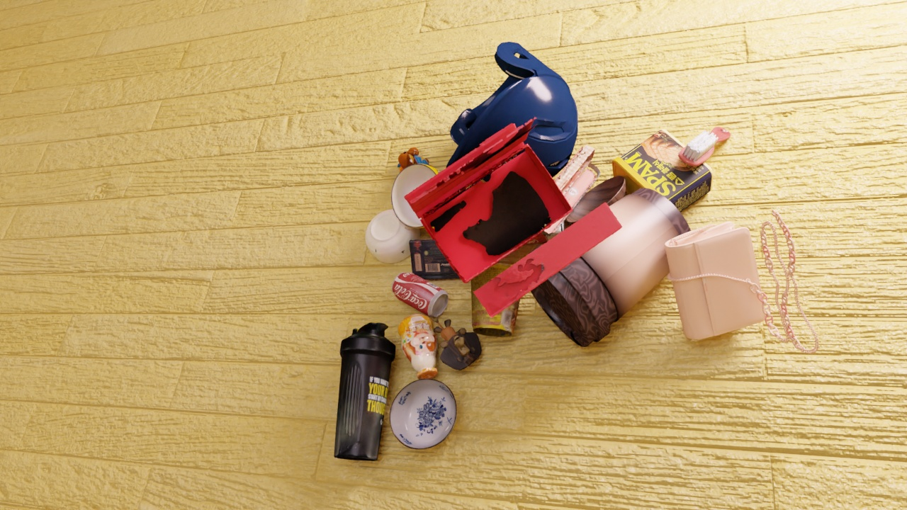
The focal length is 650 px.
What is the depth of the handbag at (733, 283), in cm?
89.6
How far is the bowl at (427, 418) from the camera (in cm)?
105.3
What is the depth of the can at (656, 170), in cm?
110.1
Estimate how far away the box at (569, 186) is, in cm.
112.2
